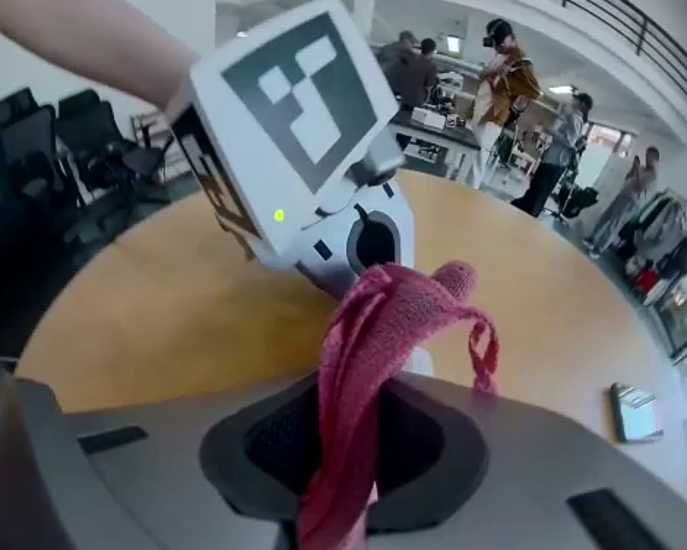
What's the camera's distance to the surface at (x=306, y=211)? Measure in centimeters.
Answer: The camera sees the surface at (x=306, y=211) at a depth of 8.0 cm.
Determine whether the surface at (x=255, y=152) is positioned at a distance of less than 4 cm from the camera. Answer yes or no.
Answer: No
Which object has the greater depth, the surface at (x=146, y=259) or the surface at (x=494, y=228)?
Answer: When the surface at (x=146, y=259) and the surface at (x=494, y=228) are compared by camera distance, the farther is the surface at (x=494, y=228).
